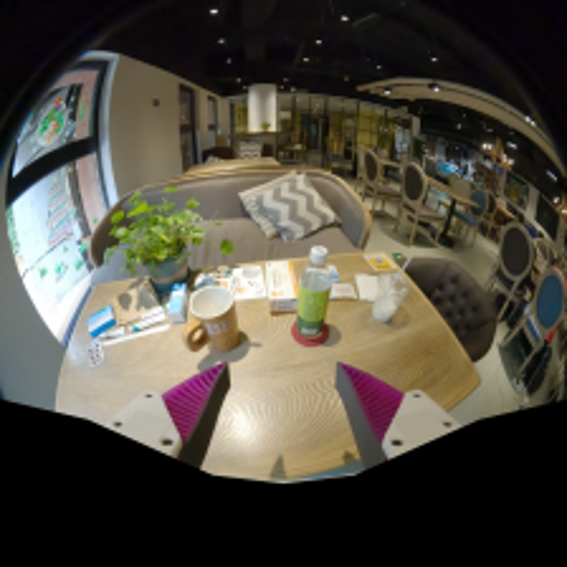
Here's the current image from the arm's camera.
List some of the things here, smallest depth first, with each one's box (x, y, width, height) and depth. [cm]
brown ceramic mug: [185, 286, 55, 66]; 38.0 cm
green plastic bottle: [296, 246, 36, 93]; 40.9 cm
green potted plant: [104, 190, 101, 104]; 47.8 cm
clear glass cup: [372, 273, 36, 48]; 48.9 cm
red round coaster: [291, 321, 38, 26]; 50.0 cm
blue and white box: [167, 284, 20, 40]; 53.3 cm
white and orange box: [266, 261, 33, 53]; 57.5 cm
gray tufted armchair: [408, 258, 88, 104]; 77.2 cm
gray chevron pillow: [256, 175, 83, 68]; 129.0 cm
gray sofa: [91, 167, 281, 119]; 140.1 cm
wooden dining chair: [395, 162, 51, 84]; 208.4 cm
wooden dining chair: [364, 149, 38, 64]; 254.1 cm
gray chevron pillow: [238, 142, 25, 17]; 333.6 cm

